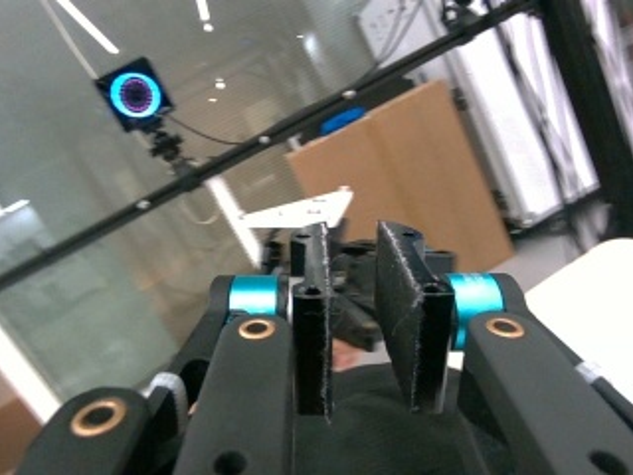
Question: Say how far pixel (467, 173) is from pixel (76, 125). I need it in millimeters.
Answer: About 1820 millimeters.

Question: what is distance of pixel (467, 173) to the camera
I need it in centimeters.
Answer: Pixel (467, 173) sits about 183.4 centimeters away.

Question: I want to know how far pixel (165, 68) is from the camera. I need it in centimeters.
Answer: Close to 215.6 centimeters.

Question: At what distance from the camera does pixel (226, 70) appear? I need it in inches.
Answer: Roughly 87.7 inches.

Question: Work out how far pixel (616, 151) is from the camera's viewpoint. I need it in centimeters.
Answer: Depth: 118.8 centimeters.

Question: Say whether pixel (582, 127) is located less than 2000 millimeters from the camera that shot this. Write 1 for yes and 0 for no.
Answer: 1

